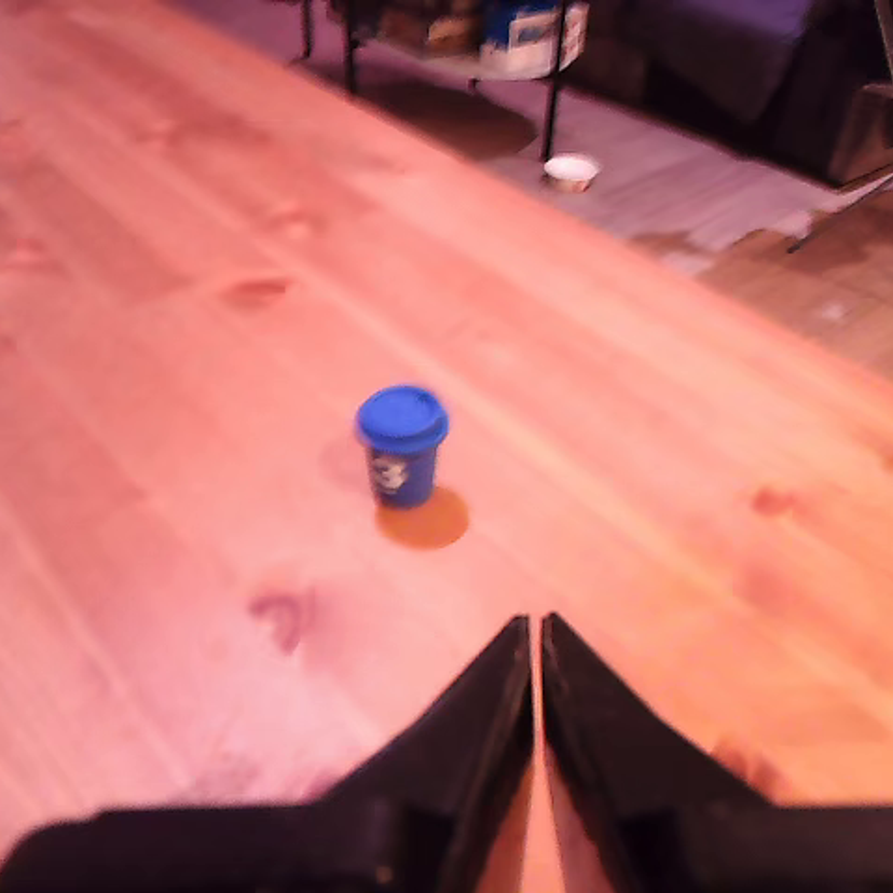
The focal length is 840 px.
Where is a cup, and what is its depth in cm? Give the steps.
Position in the image: (401, 418)
Edge pixels: (394, 386), (421, 502)
Apparent span = √((421 − 394)² + (502 − 386)²) = 119 px
Actual span ≈ 4.8 cm
Depth = focal length × actual span ÷ apparent span = 840 × 4.8 ÷ 119 = 33.9 cm
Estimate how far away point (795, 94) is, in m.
2.292
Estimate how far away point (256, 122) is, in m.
0.638
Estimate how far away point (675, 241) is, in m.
2.091
